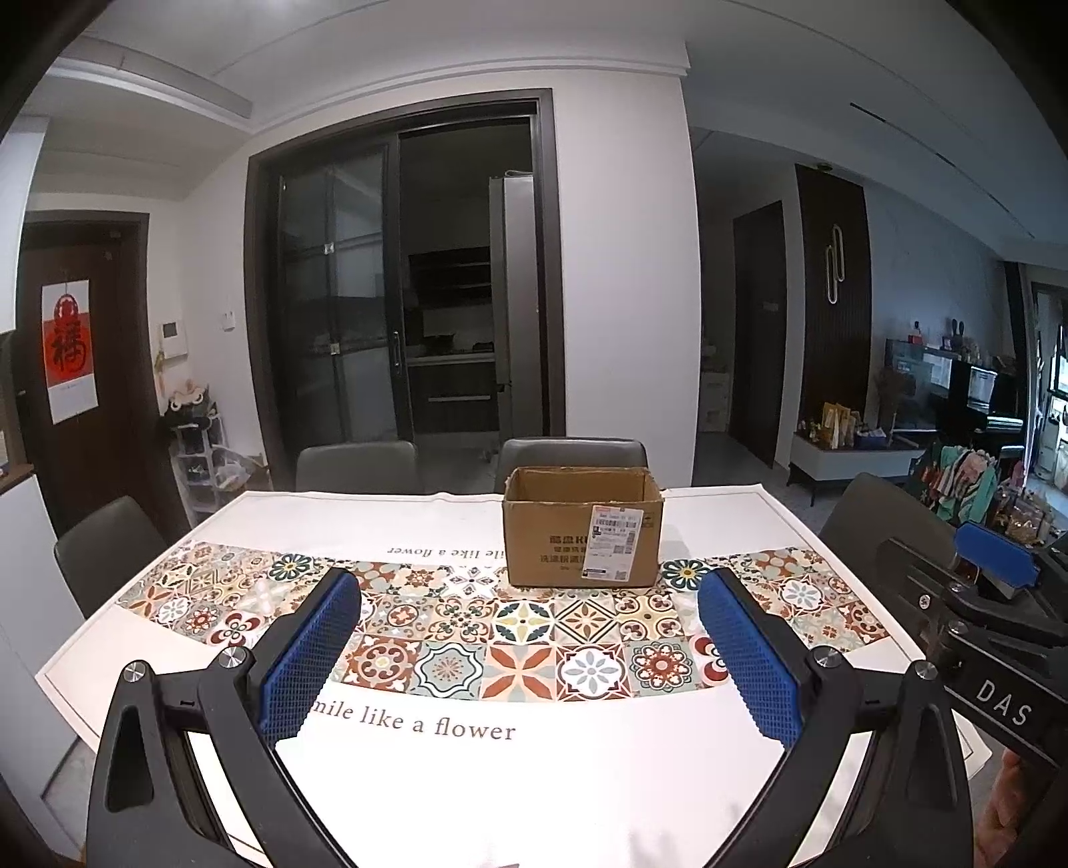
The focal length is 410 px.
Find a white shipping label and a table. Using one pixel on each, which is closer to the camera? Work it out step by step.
White shipping label: at (615, 545), depth ≈ 57.8 cm
Table: at (535, 788), depth ≈ 30.1 cm
Comparison: 30.1 < 57.8
Closer: table
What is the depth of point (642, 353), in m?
1.608
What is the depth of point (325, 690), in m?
0.408
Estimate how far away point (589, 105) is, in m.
1.245
